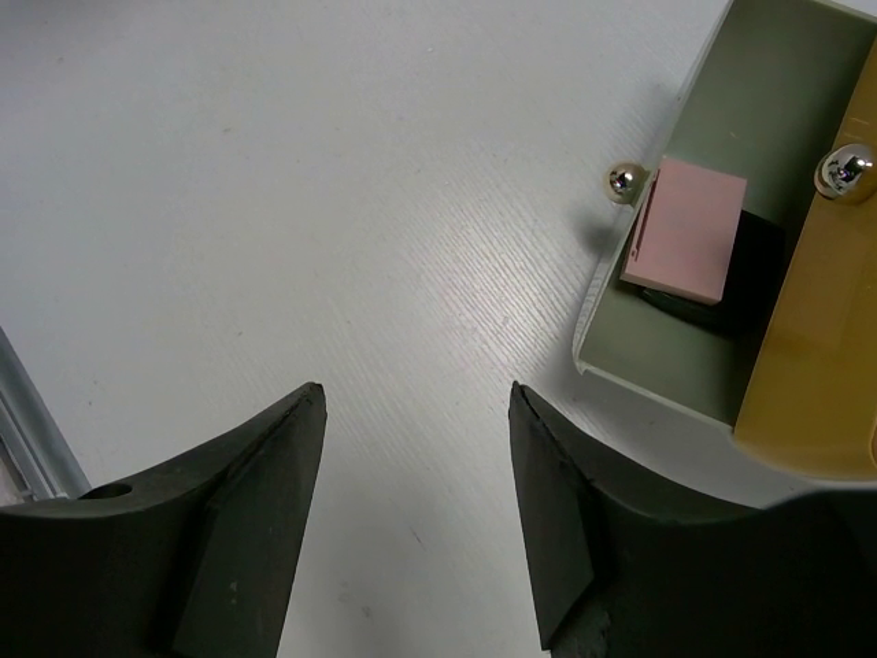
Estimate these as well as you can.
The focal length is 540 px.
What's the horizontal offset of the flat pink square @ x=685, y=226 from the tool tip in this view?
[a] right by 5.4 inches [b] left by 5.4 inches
[a]
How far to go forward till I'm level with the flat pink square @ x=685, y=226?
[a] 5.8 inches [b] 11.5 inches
[a]
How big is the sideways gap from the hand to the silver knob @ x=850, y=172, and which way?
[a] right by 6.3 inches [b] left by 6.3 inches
[a]
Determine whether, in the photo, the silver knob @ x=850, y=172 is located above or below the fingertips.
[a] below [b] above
[b]
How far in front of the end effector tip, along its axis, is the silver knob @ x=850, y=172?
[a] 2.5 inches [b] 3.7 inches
[b]
